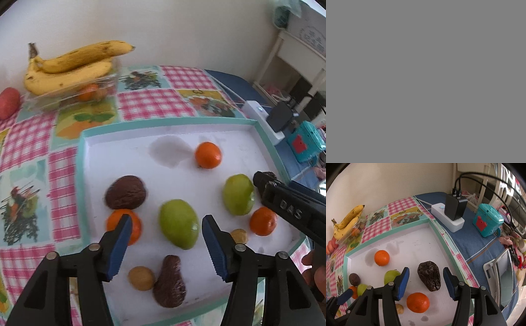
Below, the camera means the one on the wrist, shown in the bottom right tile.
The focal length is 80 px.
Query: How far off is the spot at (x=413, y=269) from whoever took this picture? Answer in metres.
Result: 0.150 metres or so.
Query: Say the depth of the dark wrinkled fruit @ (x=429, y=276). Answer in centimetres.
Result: That's 11.6 centimetres.
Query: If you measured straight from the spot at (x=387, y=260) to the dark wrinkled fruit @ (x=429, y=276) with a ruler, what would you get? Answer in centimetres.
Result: ~9.1 centimetres
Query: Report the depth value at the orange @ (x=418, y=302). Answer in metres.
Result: Looks like 0.095 metres.
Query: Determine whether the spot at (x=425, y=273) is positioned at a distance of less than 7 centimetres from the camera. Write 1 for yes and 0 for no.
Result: 0
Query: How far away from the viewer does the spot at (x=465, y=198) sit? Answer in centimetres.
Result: Approximately 13.3 centimetres.
